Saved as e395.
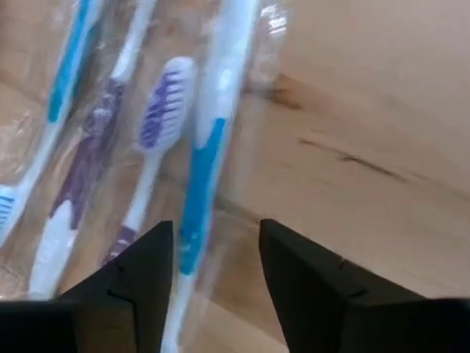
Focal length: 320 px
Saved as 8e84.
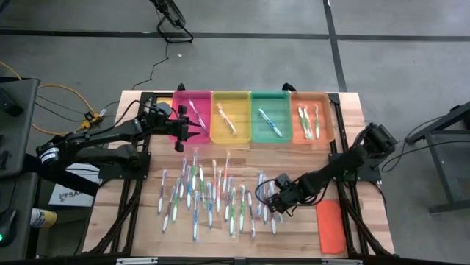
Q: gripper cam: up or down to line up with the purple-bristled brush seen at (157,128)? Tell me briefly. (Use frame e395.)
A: Up in the wrist-cam view.
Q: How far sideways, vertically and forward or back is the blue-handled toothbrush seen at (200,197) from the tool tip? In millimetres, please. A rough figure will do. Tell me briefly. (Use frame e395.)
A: It needs 8 mm left, 11 mm up and 3 mm forward.
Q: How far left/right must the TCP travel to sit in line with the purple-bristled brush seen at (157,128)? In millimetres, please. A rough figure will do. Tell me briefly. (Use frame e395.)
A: Best guess: 21 mm left.
